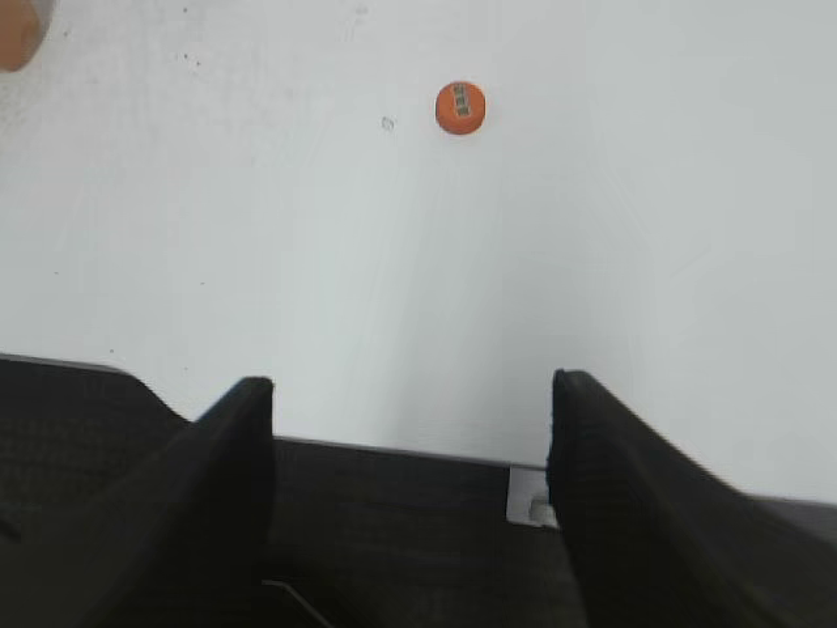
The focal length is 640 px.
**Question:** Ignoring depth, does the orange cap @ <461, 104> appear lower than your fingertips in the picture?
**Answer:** no

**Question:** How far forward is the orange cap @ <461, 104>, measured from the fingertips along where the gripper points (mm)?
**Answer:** 280 mm

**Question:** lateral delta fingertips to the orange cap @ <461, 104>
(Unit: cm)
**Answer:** 3.2 cm right

